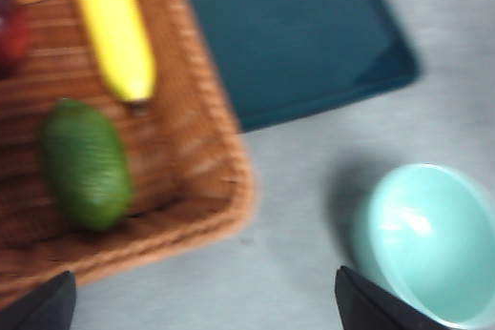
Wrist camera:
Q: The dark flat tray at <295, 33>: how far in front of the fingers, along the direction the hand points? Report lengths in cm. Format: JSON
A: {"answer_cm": 32.1}
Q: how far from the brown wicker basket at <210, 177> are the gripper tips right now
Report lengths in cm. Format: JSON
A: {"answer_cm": 18.2}
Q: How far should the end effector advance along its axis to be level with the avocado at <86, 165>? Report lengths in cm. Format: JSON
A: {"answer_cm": 14.0}
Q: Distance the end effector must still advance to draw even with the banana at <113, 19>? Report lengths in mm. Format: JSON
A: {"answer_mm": 218}
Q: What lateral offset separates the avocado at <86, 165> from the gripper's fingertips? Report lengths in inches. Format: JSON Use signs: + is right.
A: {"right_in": -2.9}
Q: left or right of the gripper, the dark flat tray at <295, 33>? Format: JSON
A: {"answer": "right"}
